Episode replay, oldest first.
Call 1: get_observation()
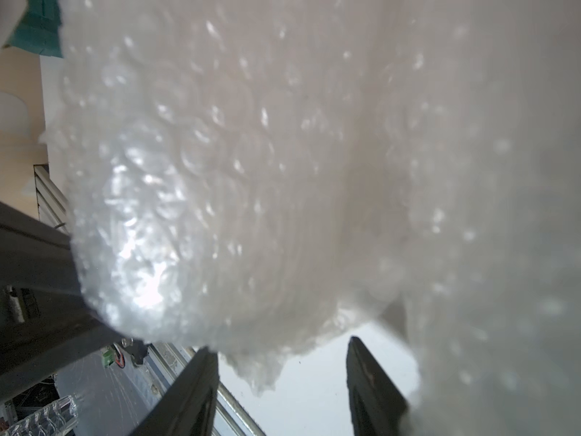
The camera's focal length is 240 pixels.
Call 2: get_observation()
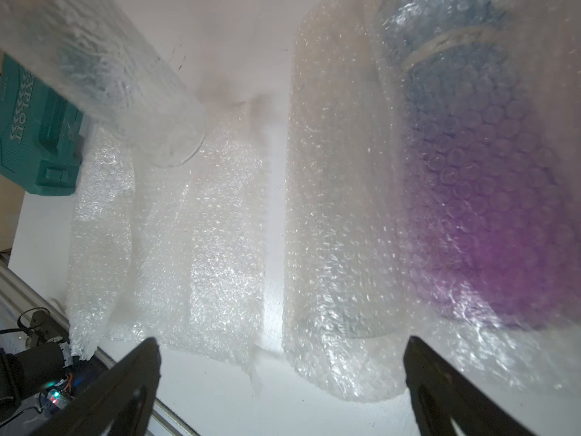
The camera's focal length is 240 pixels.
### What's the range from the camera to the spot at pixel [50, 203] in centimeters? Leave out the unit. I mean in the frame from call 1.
39.3

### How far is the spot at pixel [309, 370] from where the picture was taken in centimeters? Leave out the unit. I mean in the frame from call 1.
13.8

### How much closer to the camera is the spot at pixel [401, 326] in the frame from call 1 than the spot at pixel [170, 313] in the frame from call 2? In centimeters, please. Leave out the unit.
21.0

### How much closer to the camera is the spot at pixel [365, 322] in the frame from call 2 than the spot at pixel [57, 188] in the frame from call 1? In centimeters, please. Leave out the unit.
19.6

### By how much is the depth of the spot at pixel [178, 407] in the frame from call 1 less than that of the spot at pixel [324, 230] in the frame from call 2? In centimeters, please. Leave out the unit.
13.1

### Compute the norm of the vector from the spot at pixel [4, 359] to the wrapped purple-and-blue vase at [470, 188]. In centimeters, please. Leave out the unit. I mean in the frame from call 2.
58.1

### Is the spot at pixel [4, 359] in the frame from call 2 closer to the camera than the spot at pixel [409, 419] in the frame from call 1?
no

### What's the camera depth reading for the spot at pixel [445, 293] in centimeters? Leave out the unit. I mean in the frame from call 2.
16.0

